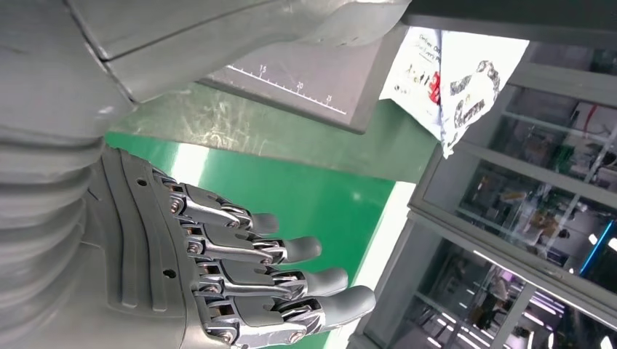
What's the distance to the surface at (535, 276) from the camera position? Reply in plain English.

About 1.95 m from the camera.

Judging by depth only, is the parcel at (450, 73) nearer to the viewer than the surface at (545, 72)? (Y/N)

Y

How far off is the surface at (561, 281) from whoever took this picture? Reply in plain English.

The surface at (561, 281) sits about 1.90 m away.

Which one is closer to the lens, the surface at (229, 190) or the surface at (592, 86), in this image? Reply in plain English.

Should be the surface at (229, 190).

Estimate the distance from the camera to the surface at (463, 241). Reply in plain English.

Roughly 2.22 m from the viewpoint.

